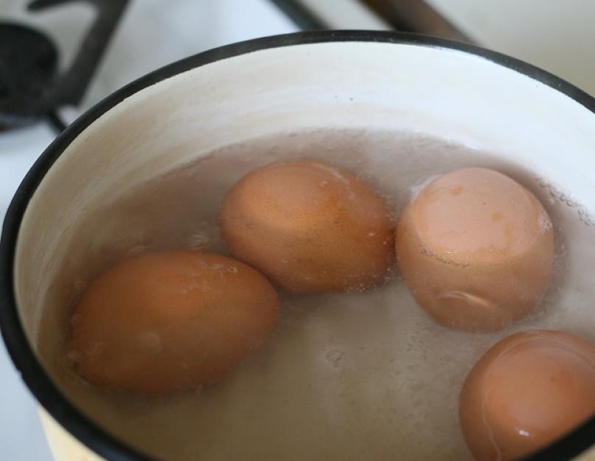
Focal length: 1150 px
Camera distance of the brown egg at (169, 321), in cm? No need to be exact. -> 30
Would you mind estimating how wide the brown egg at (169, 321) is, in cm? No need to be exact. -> 4
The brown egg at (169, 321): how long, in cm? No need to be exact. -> 6
